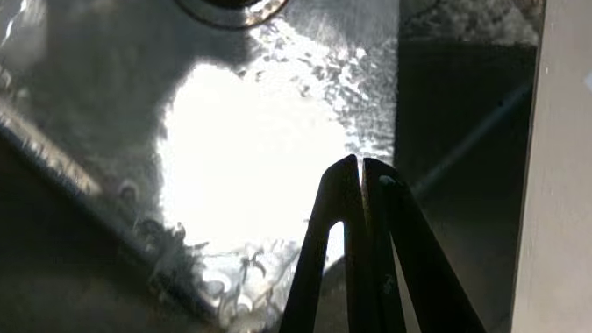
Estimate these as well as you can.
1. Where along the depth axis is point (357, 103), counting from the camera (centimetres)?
50.6 centimetres.
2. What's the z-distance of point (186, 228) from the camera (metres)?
0.504 metres.
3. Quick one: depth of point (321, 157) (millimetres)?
511 millimetres.
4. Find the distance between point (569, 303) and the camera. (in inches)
12.7 inches.
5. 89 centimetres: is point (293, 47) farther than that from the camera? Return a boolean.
False
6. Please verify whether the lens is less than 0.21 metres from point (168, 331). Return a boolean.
False
